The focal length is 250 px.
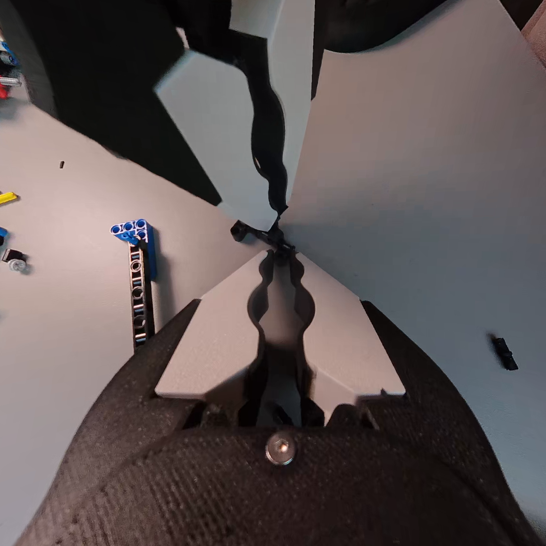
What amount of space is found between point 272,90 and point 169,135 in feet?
0.142

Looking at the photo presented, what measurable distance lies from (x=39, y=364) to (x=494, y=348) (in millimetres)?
255

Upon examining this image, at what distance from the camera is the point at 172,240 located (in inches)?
6.56

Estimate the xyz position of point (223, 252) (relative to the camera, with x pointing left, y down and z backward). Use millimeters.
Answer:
(31, -13, -161)

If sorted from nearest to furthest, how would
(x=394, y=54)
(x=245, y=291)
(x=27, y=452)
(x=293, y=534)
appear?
1. (x=293, y=534)
2. (x=245, y=291)
3. (x=27, y=452)
4. (x=394, y=54)

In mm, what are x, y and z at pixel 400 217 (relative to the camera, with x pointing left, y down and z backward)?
(-82, -36, -159)

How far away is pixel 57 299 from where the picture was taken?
160 millimetres

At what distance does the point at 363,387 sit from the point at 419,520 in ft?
0.087

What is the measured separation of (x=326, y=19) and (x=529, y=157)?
0.570 ft

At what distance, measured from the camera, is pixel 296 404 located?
0.431 feet

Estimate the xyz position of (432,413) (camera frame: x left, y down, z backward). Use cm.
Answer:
(-3.8, 3.4, -5.8)

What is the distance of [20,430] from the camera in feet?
0.454

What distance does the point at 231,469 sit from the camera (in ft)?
0.154

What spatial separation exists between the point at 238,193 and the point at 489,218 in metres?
0.160

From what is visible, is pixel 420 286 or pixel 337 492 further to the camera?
pixel 420 286

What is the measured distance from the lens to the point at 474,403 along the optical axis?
124 millimetres

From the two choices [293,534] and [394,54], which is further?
[394,54]

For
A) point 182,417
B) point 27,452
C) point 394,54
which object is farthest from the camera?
point 394,54

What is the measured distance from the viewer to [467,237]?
150 millimetres

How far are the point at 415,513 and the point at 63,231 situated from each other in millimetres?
223

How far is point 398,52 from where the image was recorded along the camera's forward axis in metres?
0.201

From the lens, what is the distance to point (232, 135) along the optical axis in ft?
0.254

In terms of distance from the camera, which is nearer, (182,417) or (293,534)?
(293,534)
